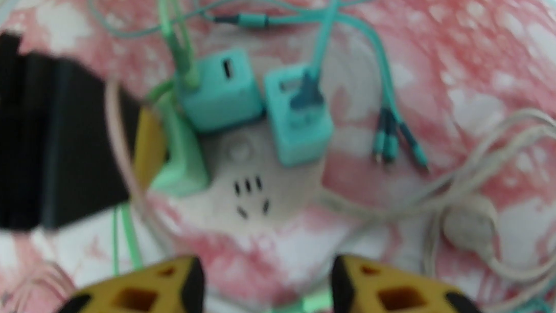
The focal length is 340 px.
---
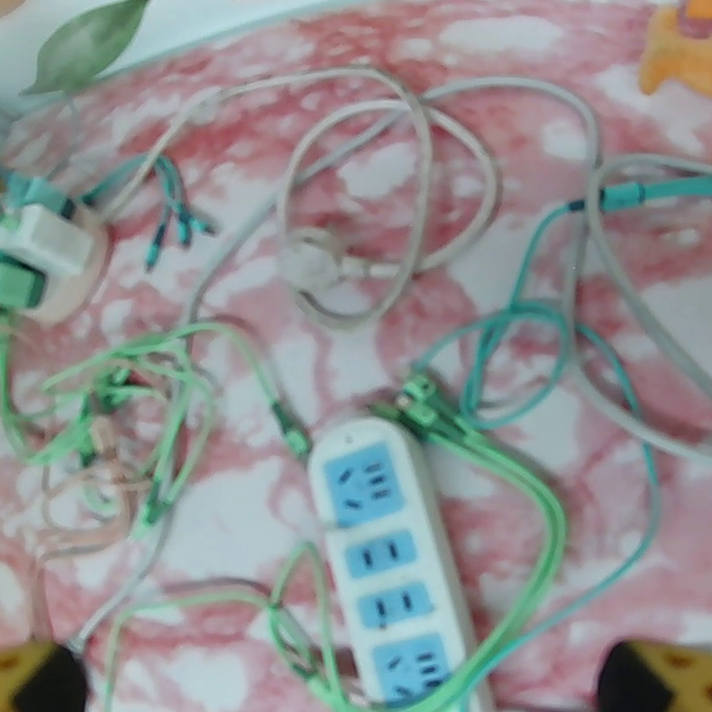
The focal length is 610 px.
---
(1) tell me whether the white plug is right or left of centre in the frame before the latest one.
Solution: right
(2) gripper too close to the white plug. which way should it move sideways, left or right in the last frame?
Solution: right
